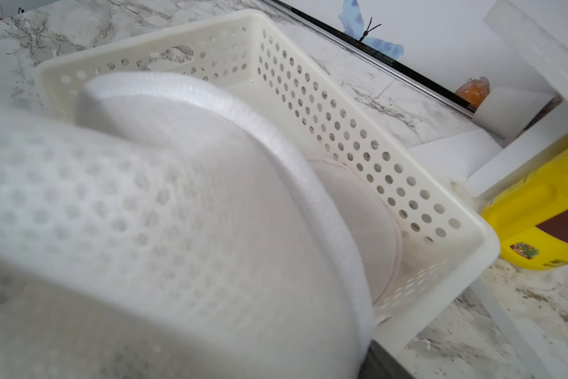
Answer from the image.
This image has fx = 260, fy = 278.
Which way along the image's horizontal axis does the white perforated basket located at (233, 49) need to go to meet the yellow bottle located at (553, 218)? Reply with left or right.
right

Answer farther or closer: relative to the camera, which way must the white perforated basket located at (233, 49) move to reach the yellow bottle located at (553, 218)?
closer

With the yellow bottle located at (553, 218) as the fixed target, is the white perforated basket located at (233, 49) moved down or up in the image?
down

